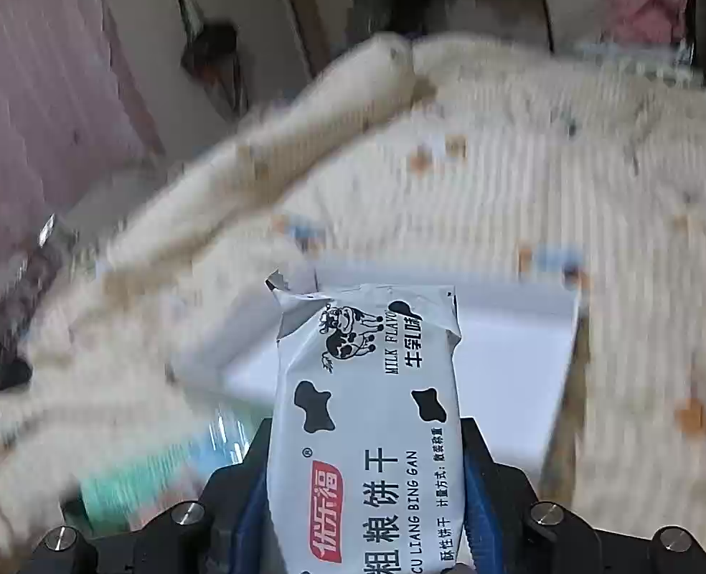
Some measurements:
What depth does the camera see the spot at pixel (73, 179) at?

143.8 cm.

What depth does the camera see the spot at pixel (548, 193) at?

41.4 cm.

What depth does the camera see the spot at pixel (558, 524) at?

6.8 cm.

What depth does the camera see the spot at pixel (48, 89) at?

125.7 cm.

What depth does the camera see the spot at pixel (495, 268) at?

40.0 cm.

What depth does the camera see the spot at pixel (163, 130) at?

179.4 cm.

